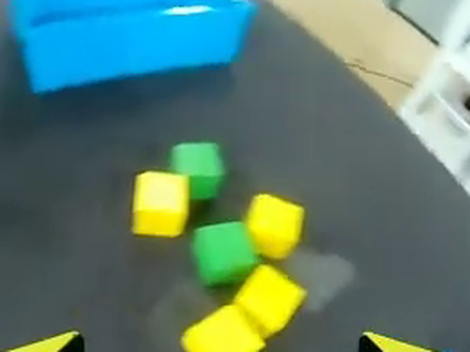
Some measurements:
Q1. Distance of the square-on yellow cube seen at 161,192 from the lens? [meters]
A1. Approximately 0.242 m.

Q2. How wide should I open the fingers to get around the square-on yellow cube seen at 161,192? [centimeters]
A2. The square-on yellow cube seen at 161,192: about 3.4 cm.

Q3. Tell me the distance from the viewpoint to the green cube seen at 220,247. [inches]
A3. Roughly 9.1 in.

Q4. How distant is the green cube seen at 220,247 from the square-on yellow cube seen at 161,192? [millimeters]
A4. Roughly 53 mm in a straight line.

